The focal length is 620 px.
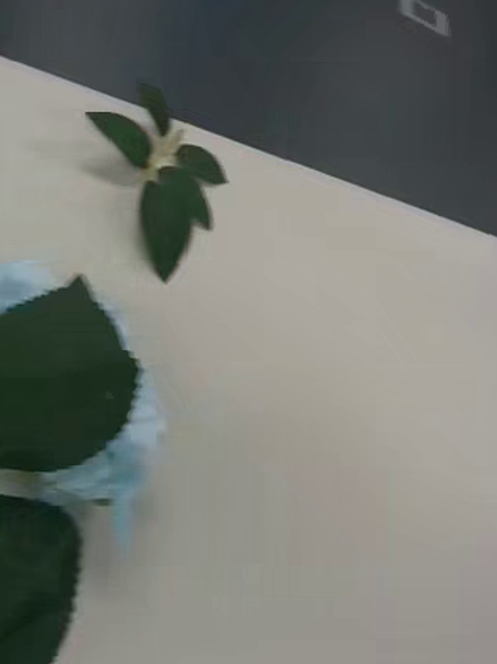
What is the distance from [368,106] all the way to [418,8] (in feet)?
2.399

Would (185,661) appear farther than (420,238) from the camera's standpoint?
No

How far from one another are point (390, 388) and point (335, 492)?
0.101 m

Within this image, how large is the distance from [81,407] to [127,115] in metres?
0.304

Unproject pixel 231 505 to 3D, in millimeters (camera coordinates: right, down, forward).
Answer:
(-11, 106, 372)

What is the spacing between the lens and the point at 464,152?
6.882 feet

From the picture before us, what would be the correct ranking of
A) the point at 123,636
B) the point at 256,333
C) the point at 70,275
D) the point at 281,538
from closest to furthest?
the point at 123,636, the point at 281,538, the point at 70,275, the point at 256,333

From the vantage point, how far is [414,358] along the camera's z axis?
490 mm

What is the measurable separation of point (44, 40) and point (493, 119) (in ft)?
5.142

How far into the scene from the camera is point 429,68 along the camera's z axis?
2.240 meters

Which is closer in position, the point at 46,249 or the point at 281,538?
the point at 281,538

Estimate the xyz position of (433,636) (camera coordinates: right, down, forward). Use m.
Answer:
(0.118, 0.196, 0.383)

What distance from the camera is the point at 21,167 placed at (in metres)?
0.427

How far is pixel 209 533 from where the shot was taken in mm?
358

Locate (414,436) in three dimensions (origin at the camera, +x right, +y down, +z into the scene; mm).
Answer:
(123, 78, 453)

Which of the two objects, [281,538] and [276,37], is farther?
[276,37]

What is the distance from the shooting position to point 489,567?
42.5 centimetres

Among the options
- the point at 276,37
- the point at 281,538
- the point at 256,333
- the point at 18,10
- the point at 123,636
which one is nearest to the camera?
the point at 123,636

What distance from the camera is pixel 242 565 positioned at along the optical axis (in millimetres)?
357

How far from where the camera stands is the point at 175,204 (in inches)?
17.89

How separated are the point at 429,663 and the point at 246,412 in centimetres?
19.5

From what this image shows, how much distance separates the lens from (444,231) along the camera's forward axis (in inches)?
22.89

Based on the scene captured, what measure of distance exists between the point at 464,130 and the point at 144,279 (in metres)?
2.027
